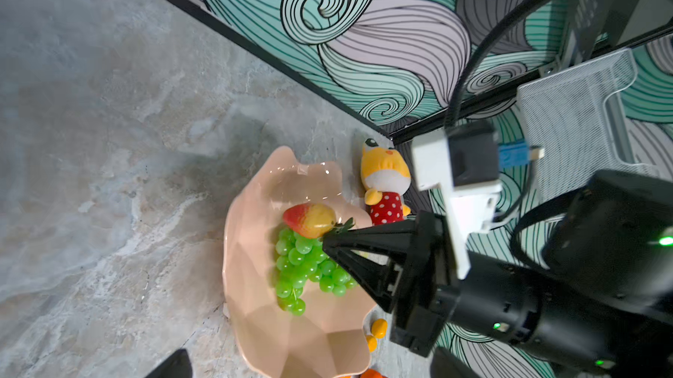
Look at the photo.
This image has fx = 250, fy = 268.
Moving at the same steady speed straight from the camera, which could the gripper reach last, the strawberry seen at 310,218 or the yellow plush toy? Answer in JSON. -> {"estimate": "the yellow plush toy"}
Which direction, left or right, would the yellow plush toy travel in this view if relocated farther from the gripper on the same side? Answer in JSON. -> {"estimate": "right"}
